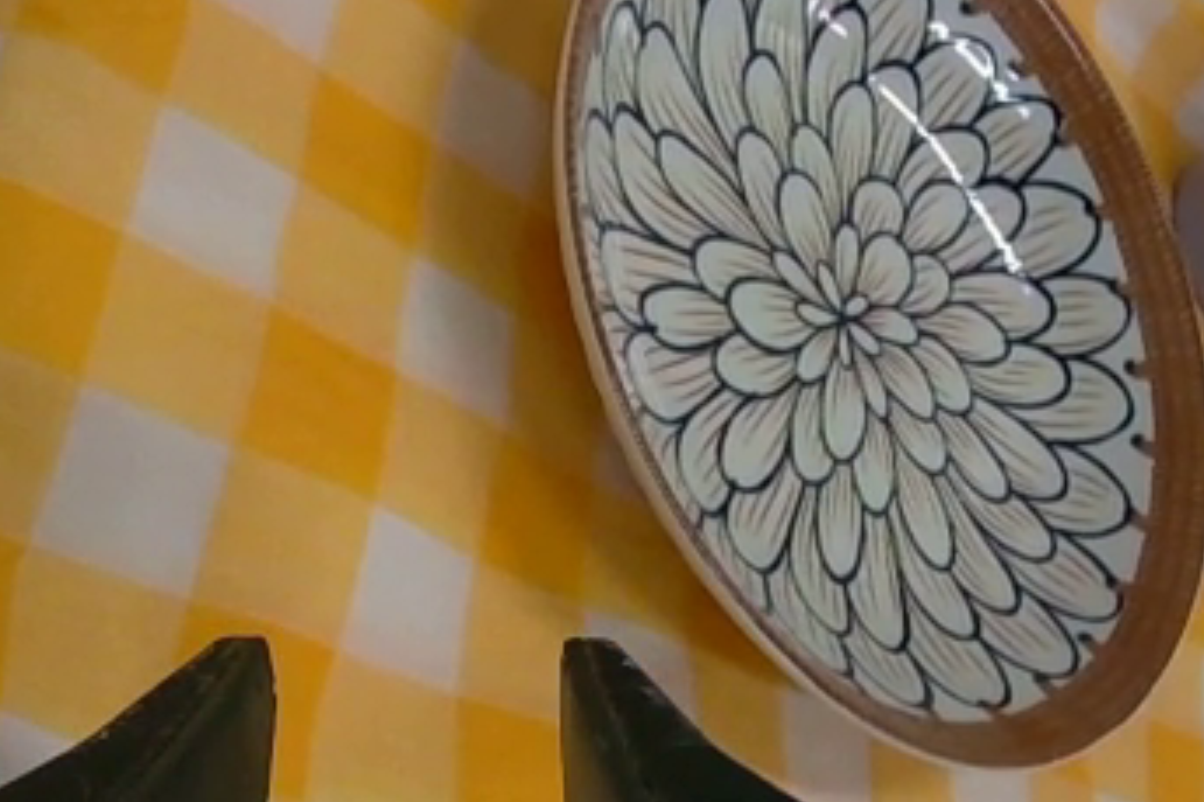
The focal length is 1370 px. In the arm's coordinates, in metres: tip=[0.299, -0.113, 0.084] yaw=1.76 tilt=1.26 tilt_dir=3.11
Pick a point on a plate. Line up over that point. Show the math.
Plate: at (887, 309)
Going straight down, the gripper lands at: (202, 742)
Gap right in the picture ≈ 0.164 m
Gap up in the picture ≈ 0.113 m
Picture right, in the arm's axes = (cos(yaw), sin(yaw)) = (cos(1.76), sin(1.76)) = (-0.188, 0.982)
Picture up, in the arm's axes = (-sin(yaw), cos(yaw)) = (-0.982, -0.188)
Move = gap right · picture right + gap up · picture up = 0.164 · (-0.188, 0.982) + 0.113 · (-0.982, -0.188) = (-0.142, 0.140) m
Target = tip + move = (0.299, -0.113) + (-0.142, 0.140) = (0.157, 0.027) m
Distance to move = √((-0.142)² + 0.140²) = 0.199 m
Lined up to begin with (within 0.02 m)? 0.199 ≥ 0.02, so no
